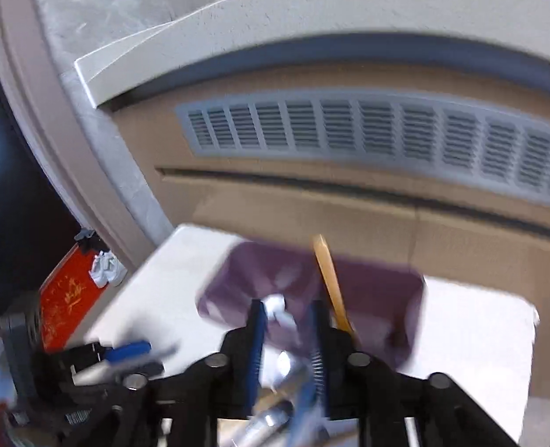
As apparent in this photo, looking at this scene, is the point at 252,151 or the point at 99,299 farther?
the point at 99,299

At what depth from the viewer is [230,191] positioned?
1.328ft

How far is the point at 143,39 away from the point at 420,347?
687 mm

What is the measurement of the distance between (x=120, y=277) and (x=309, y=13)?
1.359m

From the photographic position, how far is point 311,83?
0.225 metres

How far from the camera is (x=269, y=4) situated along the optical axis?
0.163 meters

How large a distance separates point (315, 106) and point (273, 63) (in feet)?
0.195

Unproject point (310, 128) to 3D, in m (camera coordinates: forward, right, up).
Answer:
(0.260, 0.034, 0.096)

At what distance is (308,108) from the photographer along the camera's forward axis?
24.5cm

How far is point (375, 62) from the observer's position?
182 millimetres

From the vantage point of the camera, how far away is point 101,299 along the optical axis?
1.158 meters

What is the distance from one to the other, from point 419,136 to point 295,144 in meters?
0.130

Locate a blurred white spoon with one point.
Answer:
(277,308)

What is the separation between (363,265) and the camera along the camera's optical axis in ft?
0.745

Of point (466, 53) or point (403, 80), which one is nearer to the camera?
point (466, 53)

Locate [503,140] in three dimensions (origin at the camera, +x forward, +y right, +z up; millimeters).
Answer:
(157, 187, 72)

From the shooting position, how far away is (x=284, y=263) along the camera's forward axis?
0.280 m

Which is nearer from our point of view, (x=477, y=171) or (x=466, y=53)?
(x=466, y=53)
